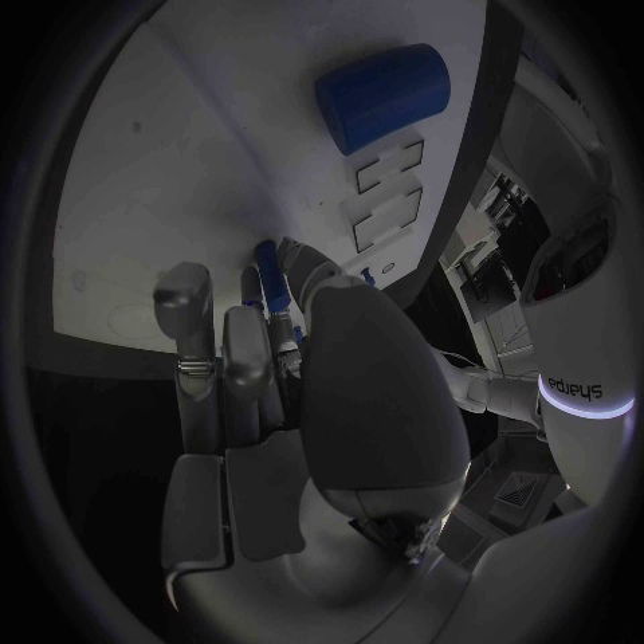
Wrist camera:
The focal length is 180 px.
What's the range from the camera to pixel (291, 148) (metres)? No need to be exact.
About 0.08 metres.
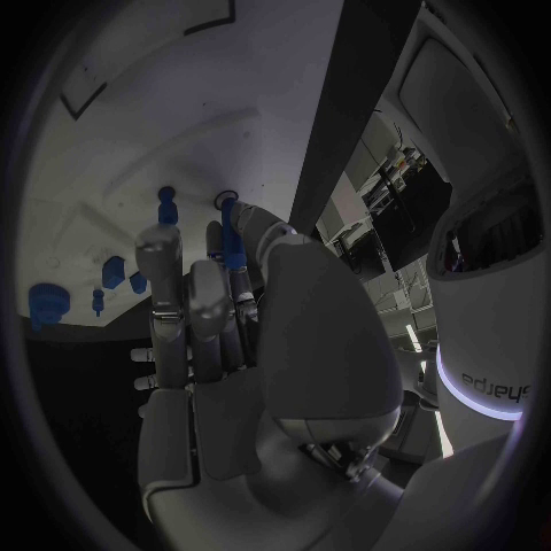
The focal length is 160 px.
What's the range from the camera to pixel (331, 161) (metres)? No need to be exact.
About 0.16 metres.
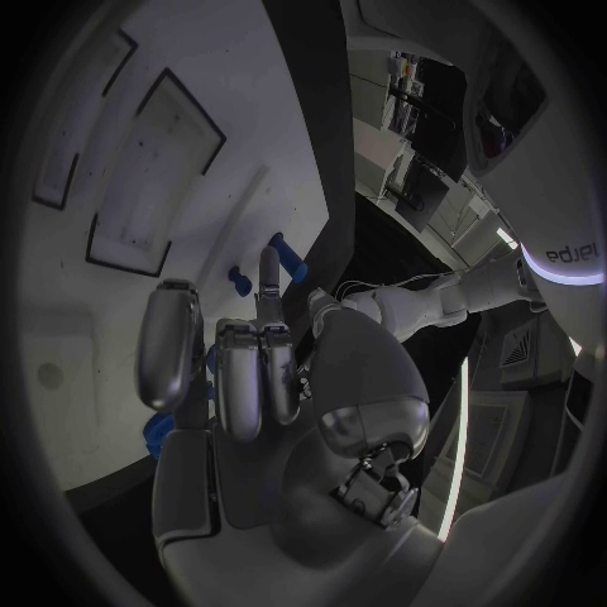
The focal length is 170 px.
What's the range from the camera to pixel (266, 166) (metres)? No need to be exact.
About 0.11 metres.
